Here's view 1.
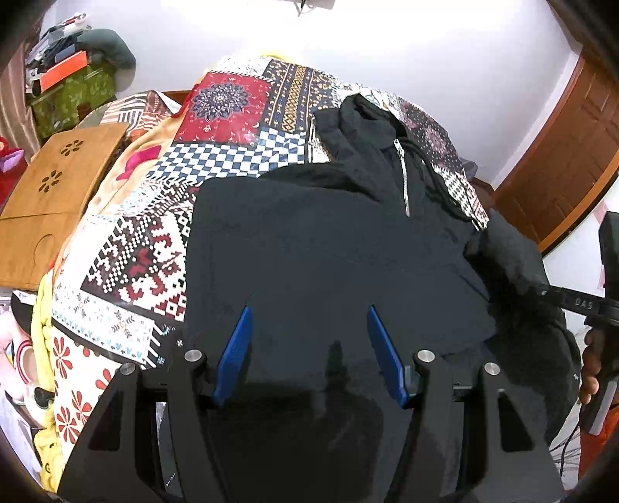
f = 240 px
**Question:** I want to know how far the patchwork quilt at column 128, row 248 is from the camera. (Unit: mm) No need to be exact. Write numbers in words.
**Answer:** one hundred seventy-one millimetres

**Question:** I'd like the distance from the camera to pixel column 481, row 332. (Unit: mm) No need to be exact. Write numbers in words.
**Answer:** two hundred twenty-one millimetres

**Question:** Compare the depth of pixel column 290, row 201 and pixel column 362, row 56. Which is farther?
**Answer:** pixel column 362, row 56

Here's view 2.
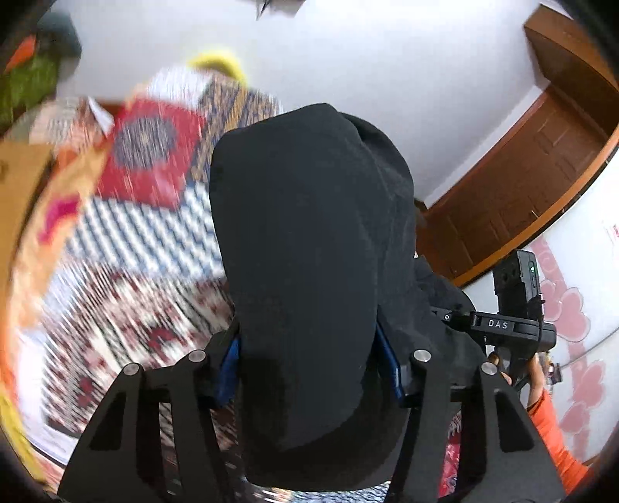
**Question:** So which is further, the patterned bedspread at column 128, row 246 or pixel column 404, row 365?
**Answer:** the patterned bedspread at column 128, row 246

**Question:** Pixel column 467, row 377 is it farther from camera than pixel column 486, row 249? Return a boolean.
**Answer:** false

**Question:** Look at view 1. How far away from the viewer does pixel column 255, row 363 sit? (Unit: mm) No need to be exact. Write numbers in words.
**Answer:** one hundred fifty-four millimetres

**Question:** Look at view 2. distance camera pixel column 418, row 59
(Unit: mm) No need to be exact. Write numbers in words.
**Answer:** nine hundred thirty-seven millimetres

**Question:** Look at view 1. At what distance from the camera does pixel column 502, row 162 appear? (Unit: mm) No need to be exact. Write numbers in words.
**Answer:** one thousand five hundred twenty-one millimetres

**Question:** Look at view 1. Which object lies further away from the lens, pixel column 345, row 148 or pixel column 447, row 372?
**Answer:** pixel column 345, row 148

